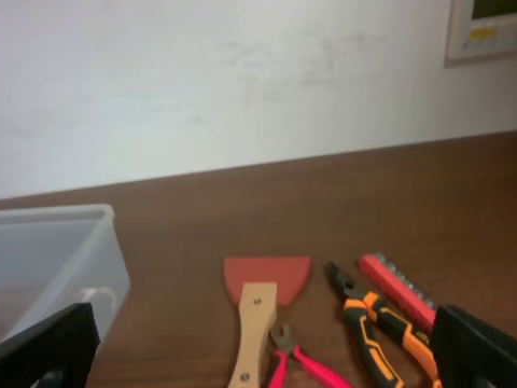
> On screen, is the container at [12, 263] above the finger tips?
Yes.
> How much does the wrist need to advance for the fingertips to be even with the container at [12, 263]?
About 26.3 cm.
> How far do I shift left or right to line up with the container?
Left: 29.3 cm.
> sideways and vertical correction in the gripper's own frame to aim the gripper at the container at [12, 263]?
Left: 29.3 cm / down: 17.4 cm.
